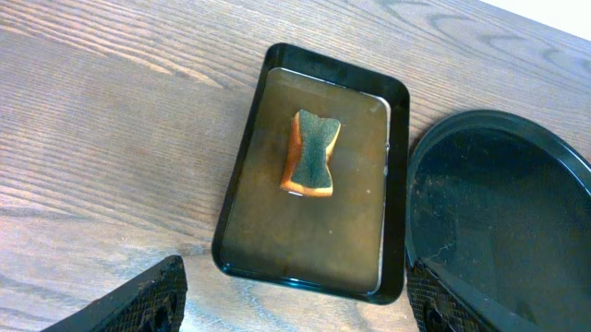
**Range to the spot at (190, 165)? (Unit: centimetres) Round it. Spell it out.**
thirty-two centimetres

**Work out which of the spot at (126, 49) and the spot at (126, 255) is closer to the camera.**
the spot at (126, 255)

**How far from the camera would you say the spot at (199, 100) is? (Unit: centimetres) Round it. Spell it out.**
thirty-five centimetres

**distance from camera to the spot at (66, 79)? (Unit: centimetres) Round it. Spell it out.**
thirty-two centimetres

**How far is the spot at (235, 154) from where the picture was taken? (Unit: centimetres) Round it. Spell it out.**
thirty-four centimetres

**Estimate the distance from the camera to the spot at (489, 253). (Unit: centimetres) Round it. Spell it out.**
thirty-seven centimetres

**How far would I have to move to get from the spot at (190, 165) to the spot at (235, 154) in a straight line? (Unit: centimetres) Round it. Spell it out.**
five centimetres

